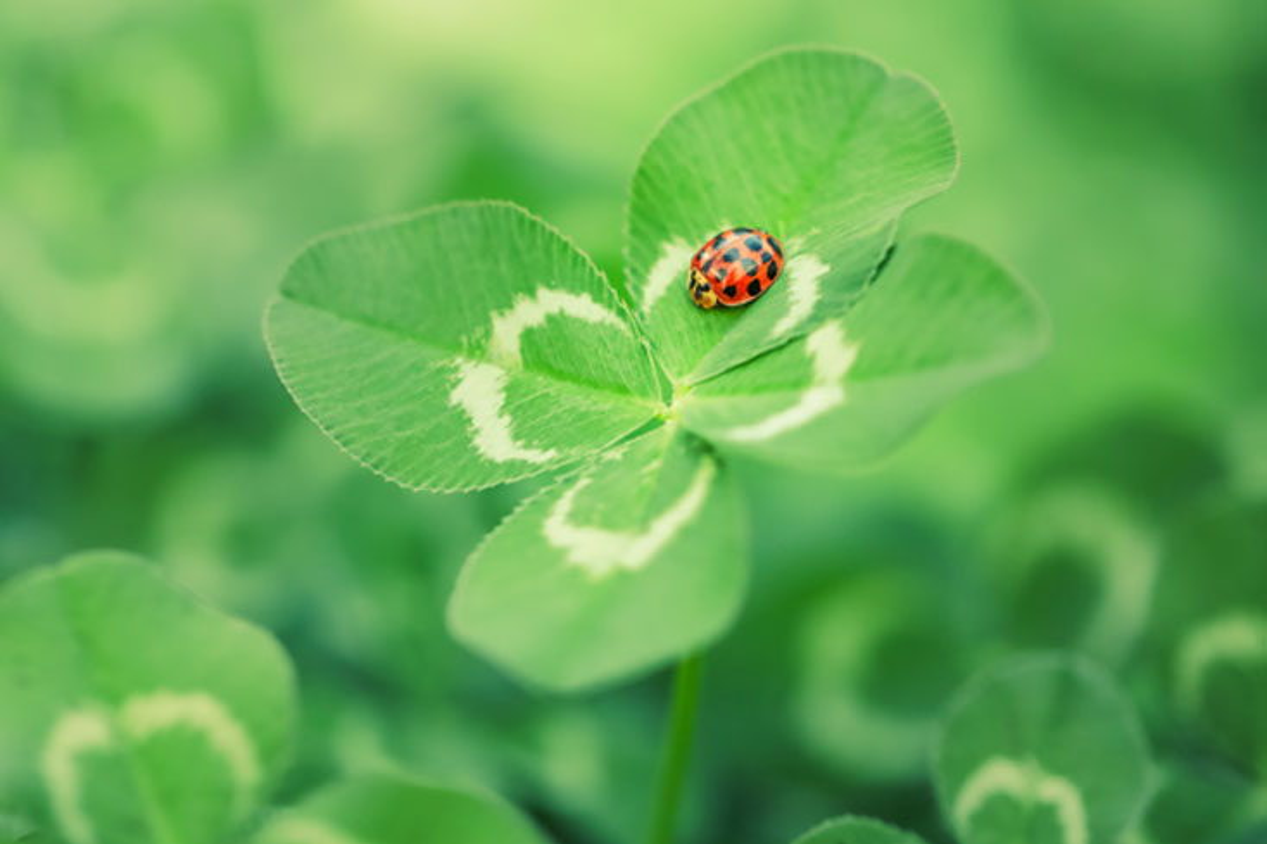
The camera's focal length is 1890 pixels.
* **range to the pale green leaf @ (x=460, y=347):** 11.7 centimetres
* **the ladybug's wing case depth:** 11.6 centimetres
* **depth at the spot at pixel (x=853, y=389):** 10.9 centimetres
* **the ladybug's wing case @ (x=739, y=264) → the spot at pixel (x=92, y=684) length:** 4.6 centimetres
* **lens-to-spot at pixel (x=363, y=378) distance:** 11.4 centimetres
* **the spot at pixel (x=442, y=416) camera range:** 11.5 centimetres
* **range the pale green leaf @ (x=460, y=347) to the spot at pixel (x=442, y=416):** 0.5 centimetres
